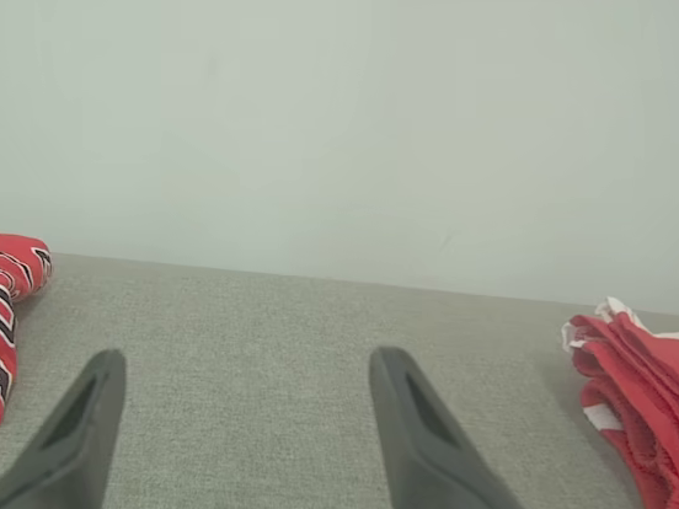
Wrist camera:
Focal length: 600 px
### How much larger is the depth of the spot at (19, 14) than that of the spot at (111, 387)? (Unit: centimeters)
43.8 cm.

### I'm trying to tell which is farther from the camera, the spot at (33, 401) or the spot at (512, 266).
The spot at (512, 266).

### Is the camera more than 20 cm away from the spot at (245, 333)? Answer yes or no.
Yes.

### Let me know the depth of the spot at (185, 146). (Unit: centimeters)
59.1 cm.

